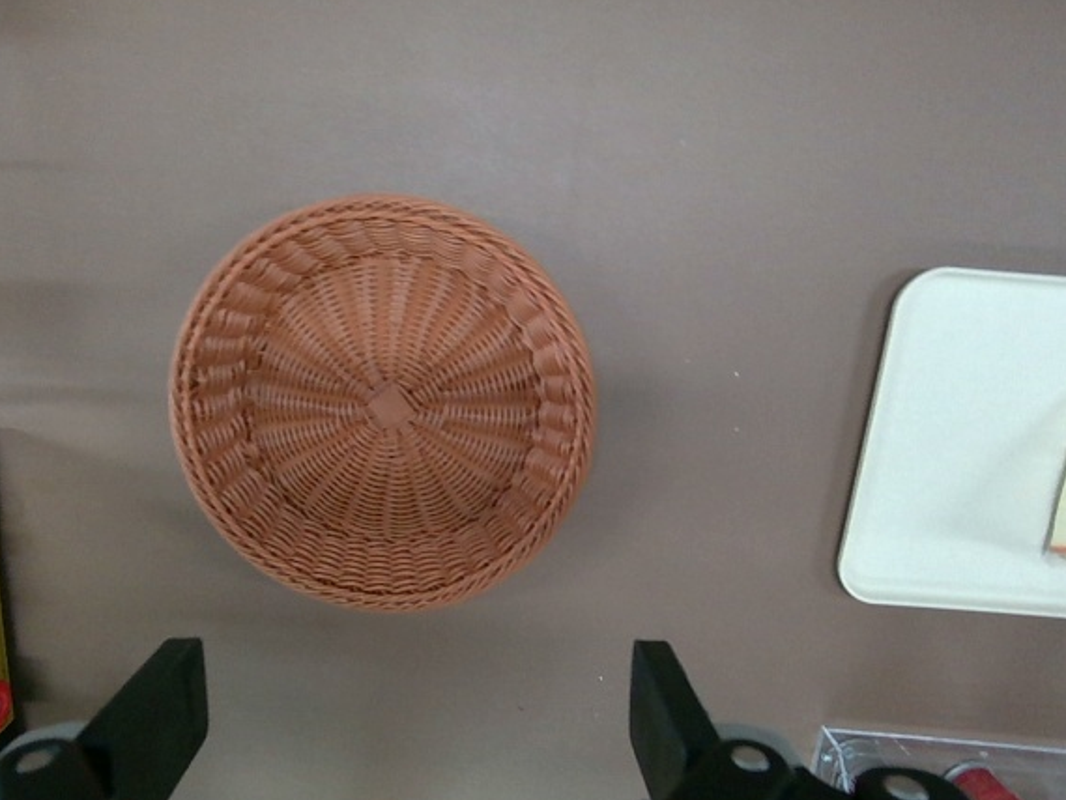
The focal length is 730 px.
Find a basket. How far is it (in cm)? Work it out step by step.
Position in the image: (384, 382)
Edges: (172, 402), (593, 402)
Apparent size = 593 - 172 = 421 px
True size ≈ 28.9 cm
Distance = focal length · true size / apparent size = 730 · 28.9 / 421 = 50.1 cm
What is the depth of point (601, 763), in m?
0.632
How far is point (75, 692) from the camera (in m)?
0.622
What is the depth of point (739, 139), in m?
0.506
